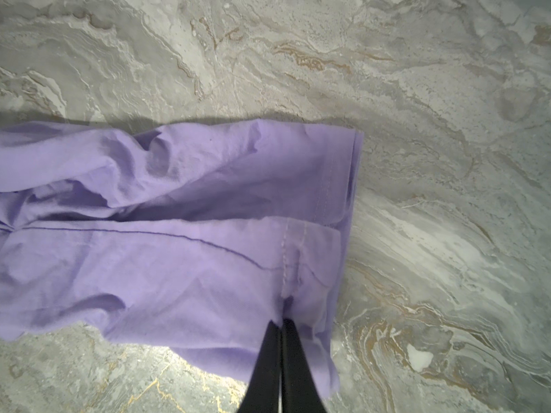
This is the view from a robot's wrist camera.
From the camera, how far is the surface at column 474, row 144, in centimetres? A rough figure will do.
20 cm
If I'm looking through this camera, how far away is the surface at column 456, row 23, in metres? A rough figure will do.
0.20 m
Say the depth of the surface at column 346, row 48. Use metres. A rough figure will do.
0.21 m
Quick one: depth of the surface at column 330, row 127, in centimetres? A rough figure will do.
21 cm
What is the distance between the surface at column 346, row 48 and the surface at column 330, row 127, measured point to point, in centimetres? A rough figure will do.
7 cm
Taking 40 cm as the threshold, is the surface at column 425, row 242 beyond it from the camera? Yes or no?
no
